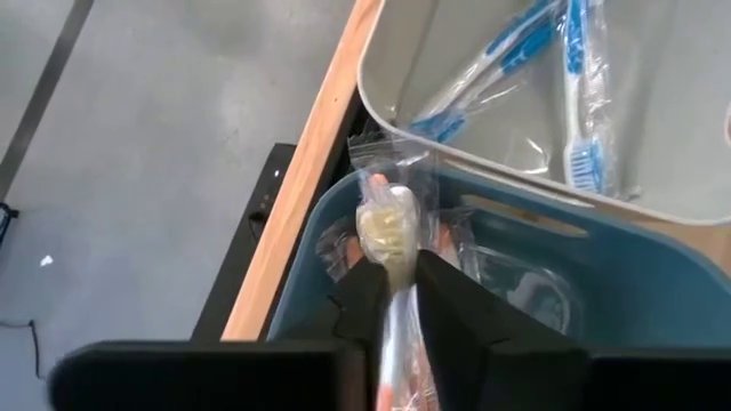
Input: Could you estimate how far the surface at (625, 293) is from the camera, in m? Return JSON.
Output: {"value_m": 0.153}
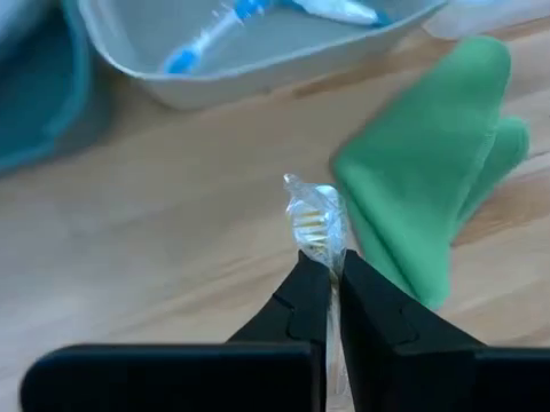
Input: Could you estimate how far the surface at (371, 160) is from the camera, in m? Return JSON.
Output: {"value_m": 0.252}
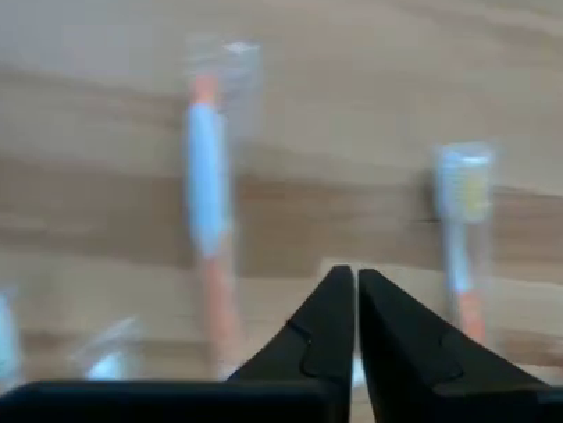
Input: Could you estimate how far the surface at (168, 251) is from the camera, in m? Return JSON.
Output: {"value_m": 0.189}
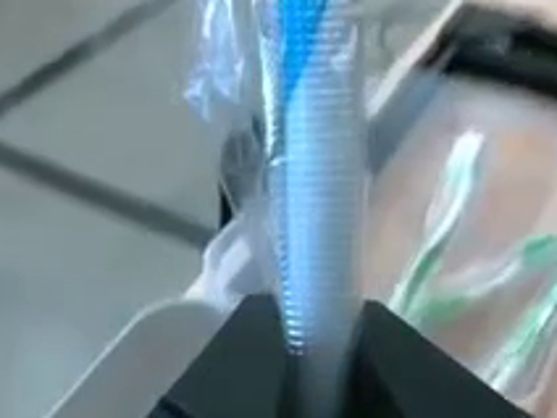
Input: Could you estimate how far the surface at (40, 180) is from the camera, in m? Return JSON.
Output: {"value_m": 1.931}
